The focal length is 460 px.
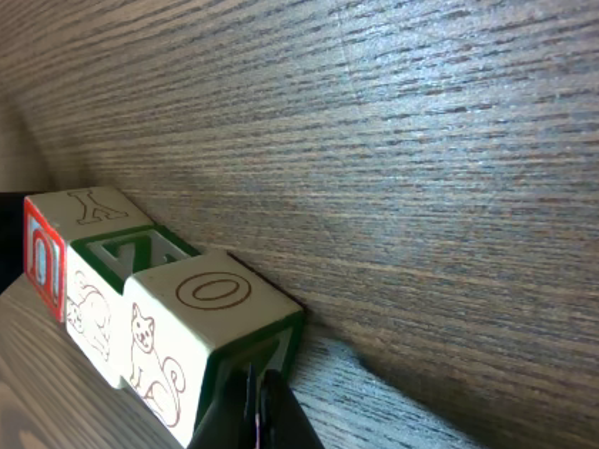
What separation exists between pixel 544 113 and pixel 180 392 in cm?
8.3

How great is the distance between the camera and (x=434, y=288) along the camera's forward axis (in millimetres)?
87

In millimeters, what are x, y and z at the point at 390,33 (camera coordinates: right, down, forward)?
(16, -34, 84)

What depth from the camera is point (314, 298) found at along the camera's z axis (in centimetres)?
10.7

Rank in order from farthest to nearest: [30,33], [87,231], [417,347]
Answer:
[30,33] > [87,231] > [417,347]

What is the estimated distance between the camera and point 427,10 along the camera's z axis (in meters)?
0.08

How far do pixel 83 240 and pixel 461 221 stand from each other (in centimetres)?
9.7

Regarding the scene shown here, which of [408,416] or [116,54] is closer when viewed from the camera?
[408,416]

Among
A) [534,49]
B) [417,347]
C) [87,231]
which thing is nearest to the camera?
[534,49]

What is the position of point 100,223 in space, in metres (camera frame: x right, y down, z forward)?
(-0.060, 0.000, 0.133)

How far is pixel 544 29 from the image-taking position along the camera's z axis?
0.227 ft

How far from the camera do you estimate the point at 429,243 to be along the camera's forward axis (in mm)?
86

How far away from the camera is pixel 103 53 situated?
0.14 m

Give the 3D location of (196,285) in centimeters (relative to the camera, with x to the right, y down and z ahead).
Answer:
(-2.4, 1.4, 10.5)

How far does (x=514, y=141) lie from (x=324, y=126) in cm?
3.6

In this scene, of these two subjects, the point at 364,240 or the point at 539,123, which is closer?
the point at 539,123

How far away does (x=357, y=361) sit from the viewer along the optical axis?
0.10 meters

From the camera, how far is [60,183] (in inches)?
7.27

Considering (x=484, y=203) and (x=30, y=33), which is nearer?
(x=484, y=203)

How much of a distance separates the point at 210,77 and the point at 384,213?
0.06 m

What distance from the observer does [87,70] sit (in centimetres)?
15.4

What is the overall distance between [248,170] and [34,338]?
0.20 m
